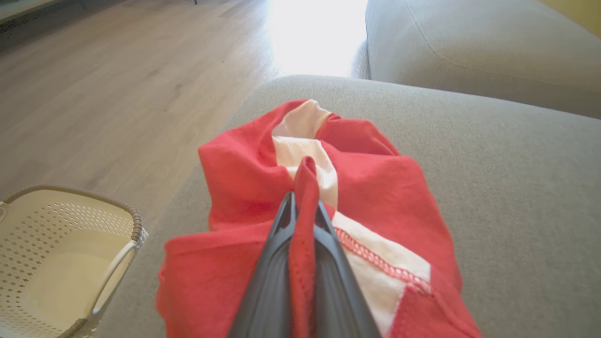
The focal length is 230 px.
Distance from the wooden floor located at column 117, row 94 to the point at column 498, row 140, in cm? 112.9 cm.
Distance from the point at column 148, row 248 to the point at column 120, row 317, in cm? 4.4 cm.
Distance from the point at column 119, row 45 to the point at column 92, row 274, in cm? 114.0 cm.
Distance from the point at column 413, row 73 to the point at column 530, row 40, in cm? 21.3 cm.
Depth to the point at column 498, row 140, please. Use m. 0.195 m.
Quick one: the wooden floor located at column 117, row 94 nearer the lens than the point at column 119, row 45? Yes.
